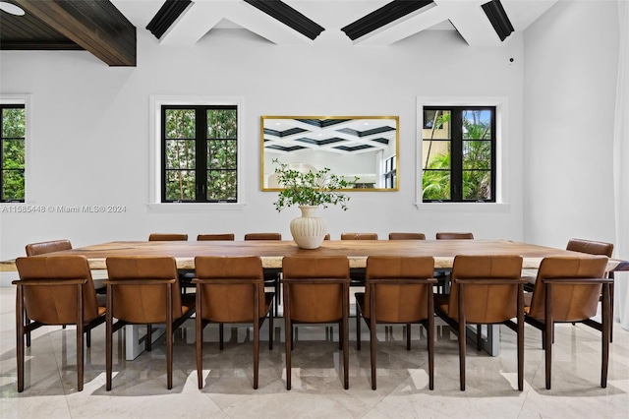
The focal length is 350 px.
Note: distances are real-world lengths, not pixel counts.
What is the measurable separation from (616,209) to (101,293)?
4360 millimetres

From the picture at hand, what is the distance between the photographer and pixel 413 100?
182 inches

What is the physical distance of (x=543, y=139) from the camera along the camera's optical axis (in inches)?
166

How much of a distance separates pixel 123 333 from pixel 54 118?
128 inches

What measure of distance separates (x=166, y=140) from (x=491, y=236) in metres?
4.59

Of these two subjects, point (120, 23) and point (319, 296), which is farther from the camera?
point (120, 23)

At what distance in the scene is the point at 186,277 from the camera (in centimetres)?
283

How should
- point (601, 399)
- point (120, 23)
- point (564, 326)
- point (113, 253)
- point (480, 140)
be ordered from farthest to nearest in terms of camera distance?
1. point (480, 140)
2. point (120, 23)
3. point (564, 326)
4. point (113, 253)
5. point (601, 399)

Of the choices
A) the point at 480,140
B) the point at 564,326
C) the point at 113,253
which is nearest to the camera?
the point at 113,253

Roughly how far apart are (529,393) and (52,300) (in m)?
2.81

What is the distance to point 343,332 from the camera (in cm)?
205

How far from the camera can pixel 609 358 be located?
2.49m

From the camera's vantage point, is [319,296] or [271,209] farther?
[271,209]

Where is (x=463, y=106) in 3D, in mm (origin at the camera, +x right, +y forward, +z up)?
(2035, 4734, 1403)

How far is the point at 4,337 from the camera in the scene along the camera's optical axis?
289 cm

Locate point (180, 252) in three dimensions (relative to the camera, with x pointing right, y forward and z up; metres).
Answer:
(-0.97, 2.49, -0.31)

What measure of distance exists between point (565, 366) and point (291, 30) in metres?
4.23

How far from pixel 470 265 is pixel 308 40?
11.9ft

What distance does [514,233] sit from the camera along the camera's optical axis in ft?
15.2

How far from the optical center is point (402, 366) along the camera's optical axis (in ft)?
7.74

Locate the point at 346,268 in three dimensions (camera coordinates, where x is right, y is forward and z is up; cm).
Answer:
(19, 203, -34)

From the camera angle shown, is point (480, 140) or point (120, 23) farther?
point (480, 140)

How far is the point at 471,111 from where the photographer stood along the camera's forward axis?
477cm
